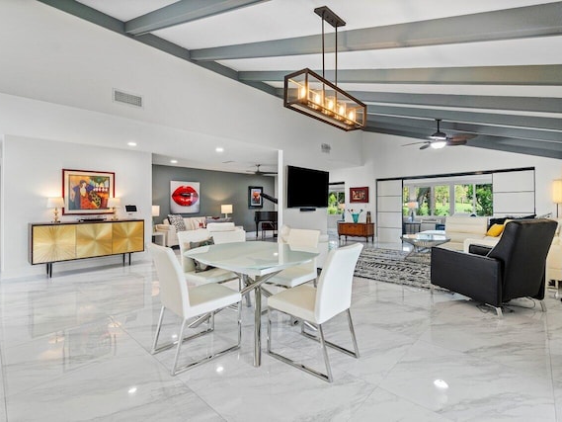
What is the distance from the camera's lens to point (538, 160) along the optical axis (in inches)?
266

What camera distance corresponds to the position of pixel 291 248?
310 centimetres

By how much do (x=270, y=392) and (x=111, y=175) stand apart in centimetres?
567

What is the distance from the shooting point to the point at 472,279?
10.7ft

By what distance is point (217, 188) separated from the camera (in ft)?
34.0

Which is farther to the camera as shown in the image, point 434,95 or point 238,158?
point 238,158

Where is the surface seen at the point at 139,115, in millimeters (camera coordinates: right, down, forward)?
(-1804, -1224, 3900)

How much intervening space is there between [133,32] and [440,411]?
15.0ft

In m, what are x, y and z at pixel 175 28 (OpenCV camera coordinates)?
(-1.28, -2.21, 3.68)

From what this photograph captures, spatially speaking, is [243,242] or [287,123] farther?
[287,123]

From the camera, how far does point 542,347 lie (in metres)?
2.43

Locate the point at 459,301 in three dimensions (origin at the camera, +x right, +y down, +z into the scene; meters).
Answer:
(2.12, 1.08, 3.56)

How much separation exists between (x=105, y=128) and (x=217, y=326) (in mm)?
3436

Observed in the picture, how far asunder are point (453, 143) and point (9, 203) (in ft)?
26.1

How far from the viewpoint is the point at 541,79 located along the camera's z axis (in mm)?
2868

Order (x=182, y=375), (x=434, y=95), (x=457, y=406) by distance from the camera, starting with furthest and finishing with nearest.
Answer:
1. (x=434, y=95)
2. (x=182, y=375)
3. (x=457, y=406)

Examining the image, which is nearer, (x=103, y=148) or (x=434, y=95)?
(x=434, y=95)

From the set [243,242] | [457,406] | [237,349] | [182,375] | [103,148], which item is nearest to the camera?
[457,406]

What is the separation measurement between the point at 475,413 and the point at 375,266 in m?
4.03

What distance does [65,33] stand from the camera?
10.8 ft

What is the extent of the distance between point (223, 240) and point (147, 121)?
6.08 feet

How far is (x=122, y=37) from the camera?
3.70 m

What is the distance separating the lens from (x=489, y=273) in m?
3.08
